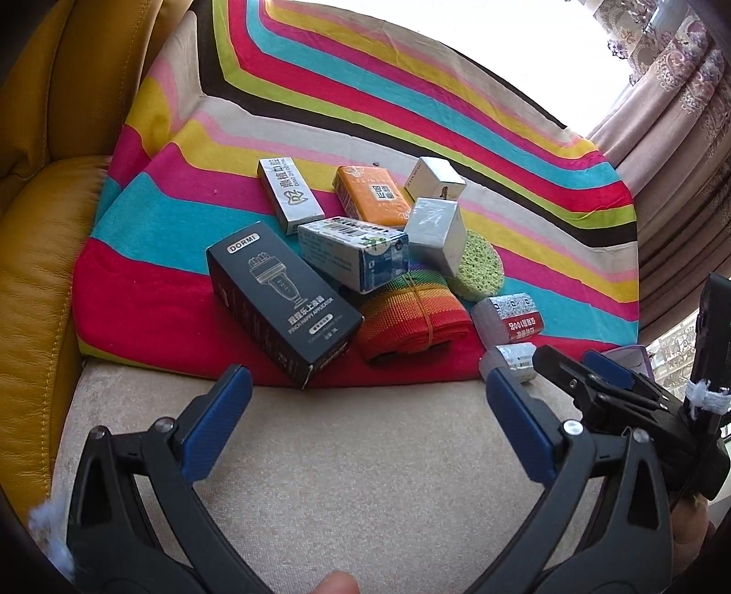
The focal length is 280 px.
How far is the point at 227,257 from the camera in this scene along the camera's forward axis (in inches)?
5.13

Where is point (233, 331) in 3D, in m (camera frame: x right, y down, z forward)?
(-0.079, 0.027, 0.149)

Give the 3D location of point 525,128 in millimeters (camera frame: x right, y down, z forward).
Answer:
(380, -383, 530)

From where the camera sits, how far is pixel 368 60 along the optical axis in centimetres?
39.1

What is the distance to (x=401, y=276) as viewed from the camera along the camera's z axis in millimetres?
173

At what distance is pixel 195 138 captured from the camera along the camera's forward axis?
0.200m

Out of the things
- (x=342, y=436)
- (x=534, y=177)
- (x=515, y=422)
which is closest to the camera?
(x=515, y=422)

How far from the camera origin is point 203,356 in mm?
135

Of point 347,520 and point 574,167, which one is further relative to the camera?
point 574,167

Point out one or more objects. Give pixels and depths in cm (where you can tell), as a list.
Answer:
- rolled rainbow band [414,312]
- black box [281,304]: 12.6 cm
- orange pack [372,196]: 21.5 cm
- blue-white box [354,252]: 13.8 cm

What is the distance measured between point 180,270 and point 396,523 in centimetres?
19.4

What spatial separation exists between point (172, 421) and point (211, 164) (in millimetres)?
226

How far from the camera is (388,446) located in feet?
0.453

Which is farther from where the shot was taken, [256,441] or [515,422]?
[256,441]

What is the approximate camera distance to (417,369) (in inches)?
6.90

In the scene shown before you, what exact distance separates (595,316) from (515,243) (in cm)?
18.9

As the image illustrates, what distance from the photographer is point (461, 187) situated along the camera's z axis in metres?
0.262

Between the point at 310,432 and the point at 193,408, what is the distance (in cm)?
7.5
